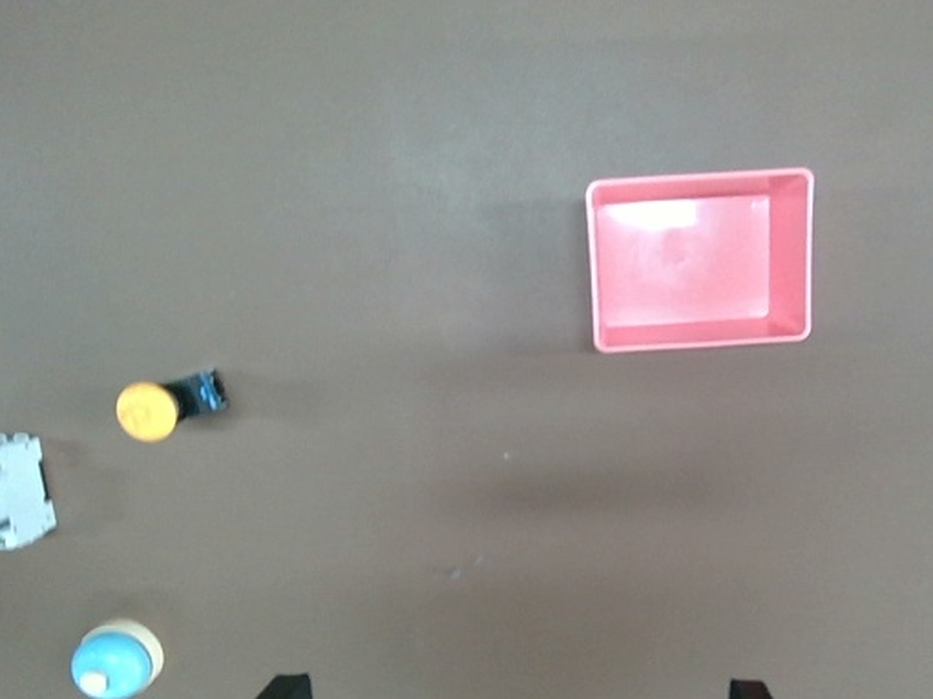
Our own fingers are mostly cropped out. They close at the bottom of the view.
Is the pink bin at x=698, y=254 left or right of the robot hand? Reply in plain English.

The answer is right.

To get the yellow button straight ahead of the gripper, up or down in its camera view? Reply in plain English.

The gripper should go up.

For alignment with the yellow button, is a left correction of the hand required?

yes

Is the yellow button beyond where the jaws end up after a 49 cm advance along their pointing direction?

no

